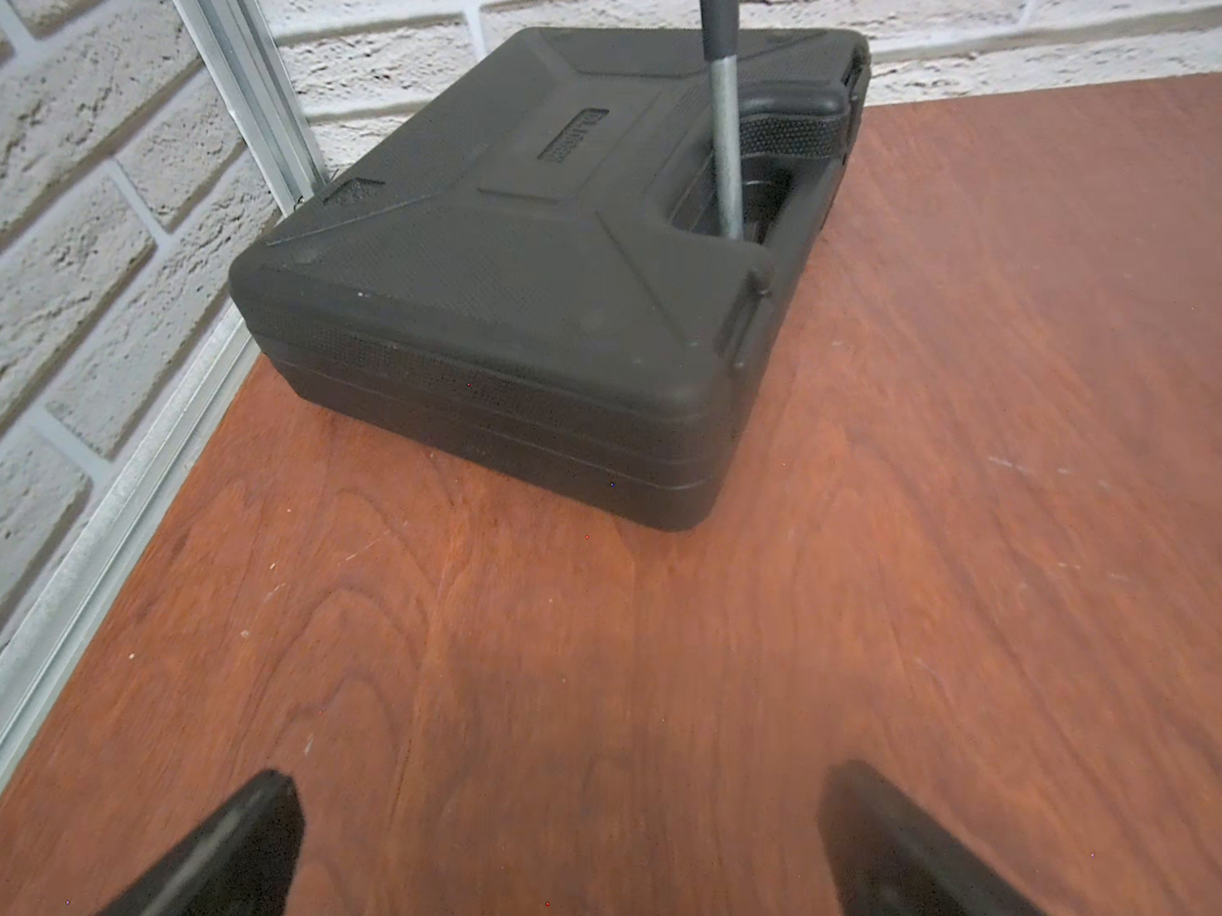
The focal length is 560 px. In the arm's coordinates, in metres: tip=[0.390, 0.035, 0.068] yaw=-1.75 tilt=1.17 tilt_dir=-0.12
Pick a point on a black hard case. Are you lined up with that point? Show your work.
Black hard case: pixel (509, 298)
Where the gripper would land, going straight down: (603, 838)
Error right in the image ≈ -0.016 m
Error up in the image ≈ 0.121 m
Image right, in the arm's axes = (cos(yaw), sin(yaw)) = (cos(-1.75), sin(-1.75)) = (-0.178, -0.984)
Image up, in the arm's axes = (-sin(yaw), cos(yaw)) = (0.984, -0.178)
Move = error right × image right + error up × image up = -0.016 × (-0.178, -0.984) + 0.121 × (0.984, -0.178) = (0.122, -0.006) m
Target = tip + move = (0.390, 0.035) + (0.122, -0.006) = (0.512, 0.029) m
Length of the move = √(0.122² + (-0.006)²) = 0.122 m
Lined up (within 0.02 m)? 0.122 ≥ 0.02, so no
